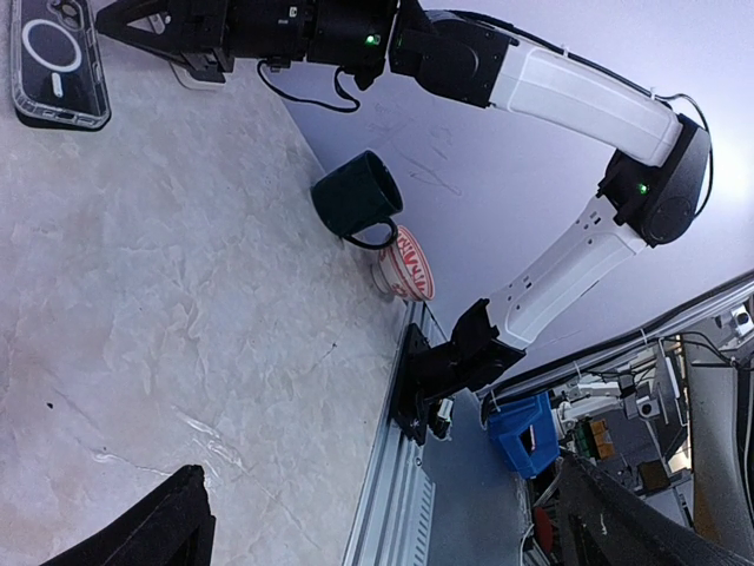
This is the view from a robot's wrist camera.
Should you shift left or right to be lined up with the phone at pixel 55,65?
Left
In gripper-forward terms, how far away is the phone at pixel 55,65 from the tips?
Roughly 18 cm
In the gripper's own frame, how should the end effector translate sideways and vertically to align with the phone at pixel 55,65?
22 cm to the left and 13 cm up
